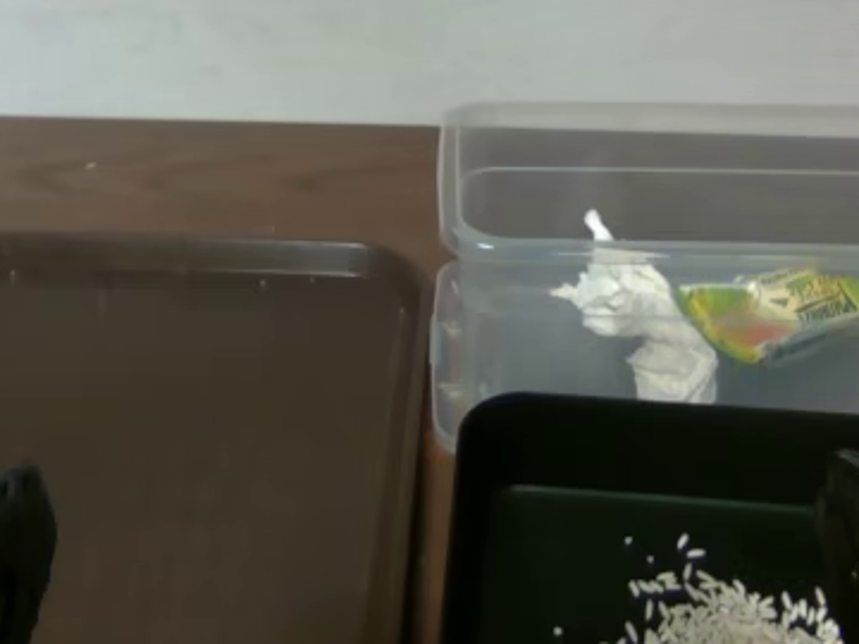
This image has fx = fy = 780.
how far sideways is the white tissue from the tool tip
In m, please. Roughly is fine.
0.07 m right.
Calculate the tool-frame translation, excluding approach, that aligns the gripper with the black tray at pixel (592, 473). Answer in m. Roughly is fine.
0.07 m right, 0.14 m down.
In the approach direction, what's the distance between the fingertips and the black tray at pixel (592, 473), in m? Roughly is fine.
Approximately 0.17 m.
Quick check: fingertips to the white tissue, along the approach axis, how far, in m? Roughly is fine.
Approximately 0.18 m.
